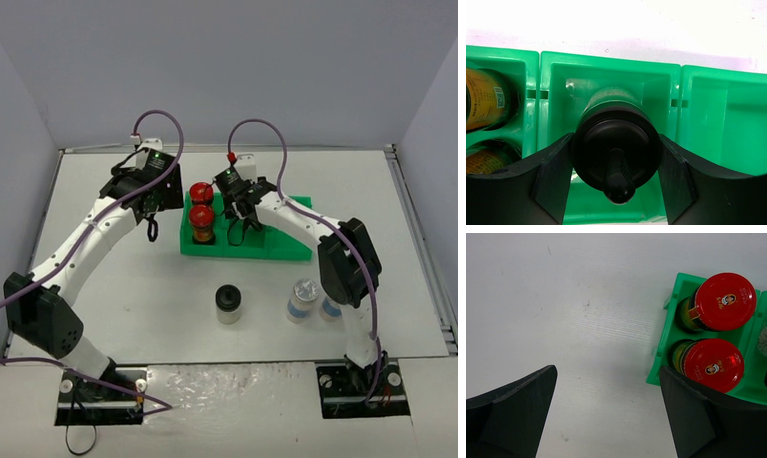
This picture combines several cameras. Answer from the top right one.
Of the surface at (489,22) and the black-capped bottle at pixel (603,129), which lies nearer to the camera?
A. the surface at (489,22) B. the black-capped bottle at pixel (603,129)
B.
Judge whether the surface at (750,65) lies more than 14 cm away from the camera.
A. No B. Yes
B.
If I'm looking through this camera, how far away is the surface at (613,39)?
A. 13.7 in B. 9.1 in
B.
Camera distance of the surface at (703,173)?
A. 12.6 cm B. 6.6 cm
B.
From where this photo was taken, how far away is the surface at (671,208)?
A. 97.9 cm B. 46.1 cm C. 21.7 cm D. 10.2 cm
D.
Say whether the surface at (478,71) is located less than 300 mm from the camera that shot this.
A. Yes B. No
A.
